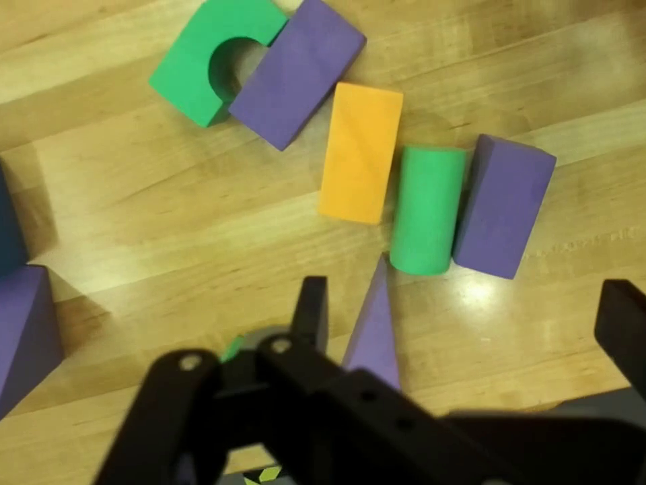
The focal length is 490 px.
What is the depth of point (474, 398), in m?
0.369
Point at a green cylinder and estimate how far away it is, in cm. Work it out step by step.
Location: (429, 210)
Opposite edges: (419, 276), (436, 147)
Span in pixels = √((436 - 419)² + (276 - 147)²) = 130 px
Actual span ≈ 7.5 cm
Distance = focal length · actual span / span in pixels = 490 · 7.5 / 130 = 28.3 cm
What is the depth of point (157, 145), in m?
0.316
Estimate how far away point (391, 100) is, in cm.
26.4
